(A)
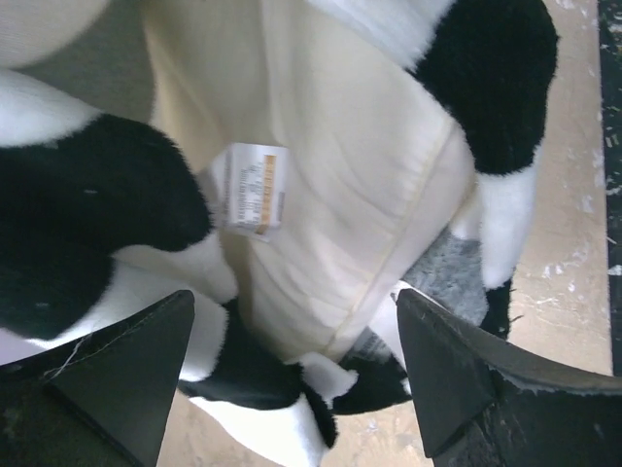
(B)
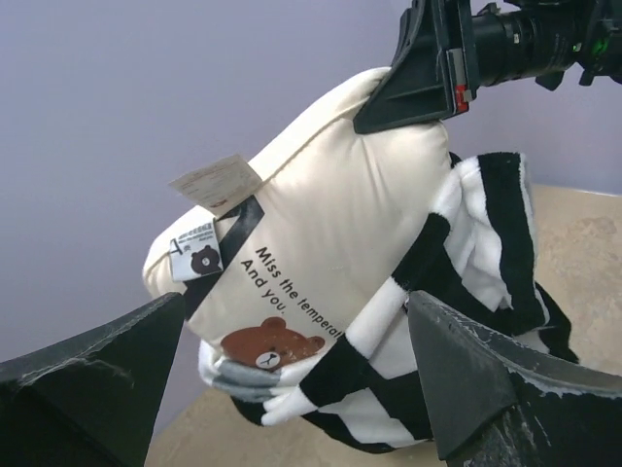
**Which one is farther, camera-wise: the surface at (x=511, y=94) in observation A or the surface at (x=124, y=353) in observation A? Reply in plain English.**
When the surface at (x=511, y=94) in observation A and the surface at (x=124, y=353) in observation A are compared by camera distance, the farther is the surface at (x=511, y=94) in observation A.

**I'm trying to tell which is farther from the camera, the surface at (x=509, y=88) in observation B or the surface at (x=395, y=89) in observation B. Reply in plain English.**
Depth comparison of the surface at (x=509, y=88) in observation B and the surface at (x=395, y=89) in observation B: the farther is the surface at (x=509, y=88) in observation B.

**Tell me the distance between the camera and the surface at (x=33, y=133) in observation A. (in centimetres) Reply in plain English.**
In camera coordinates, the surface at (x=33, y=133) in observation A has a depth of 10.4 cm.

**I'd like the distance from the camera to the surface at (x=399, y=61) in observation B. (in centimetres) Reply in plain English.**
The surface at (x=399, y=61) in observation B appears at a camera distance of 29.4 cm.

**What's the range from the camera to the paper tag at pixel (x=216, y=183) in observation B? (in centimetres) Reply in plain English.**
The camera is separated from the paper tag at pixel (x=216, y=183) in observation B by 25.5 cm.

